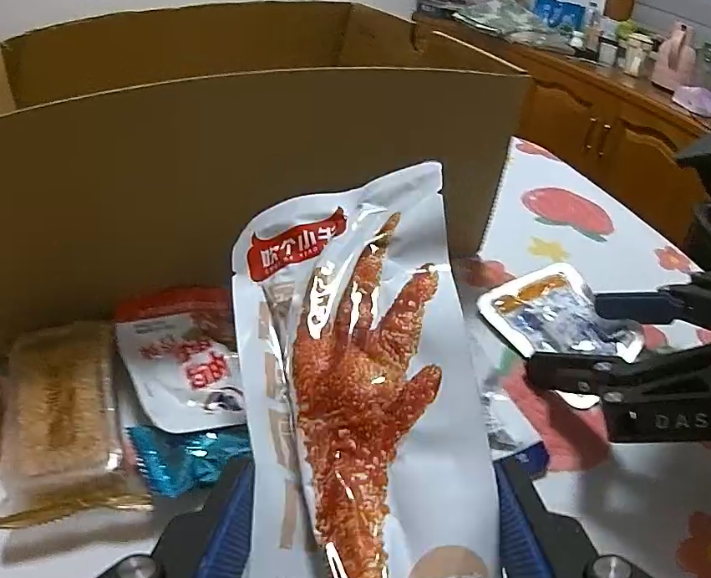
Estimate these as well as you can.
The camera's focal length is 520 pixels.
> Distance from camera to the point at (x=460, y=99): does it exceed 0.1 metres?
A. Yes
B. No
A. Yes
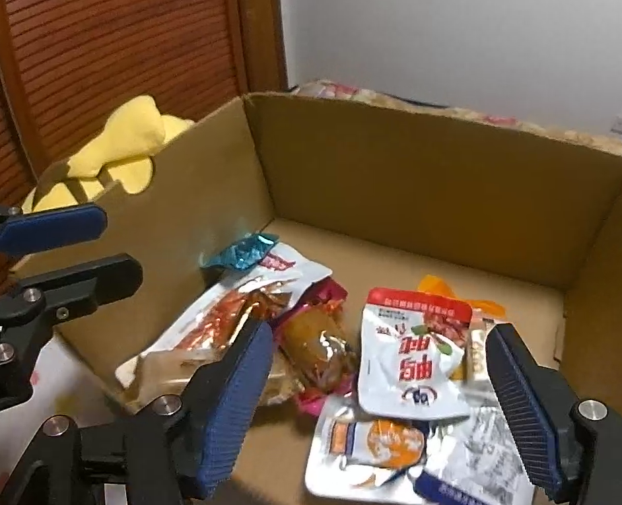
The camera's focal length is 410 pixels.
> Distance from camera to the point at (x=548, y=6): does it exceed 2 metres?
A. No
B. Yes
A. No
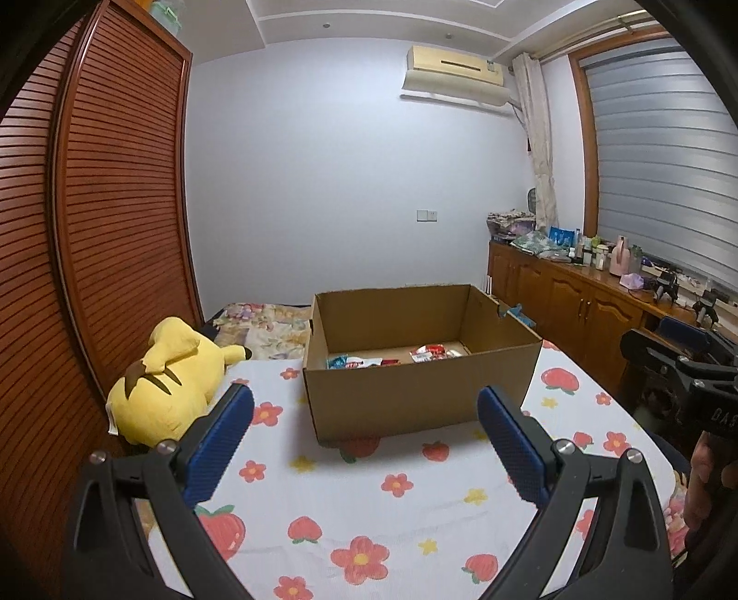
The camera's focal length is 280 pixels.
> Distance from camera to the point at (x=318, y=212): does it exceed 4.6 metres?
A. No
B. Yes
A. No
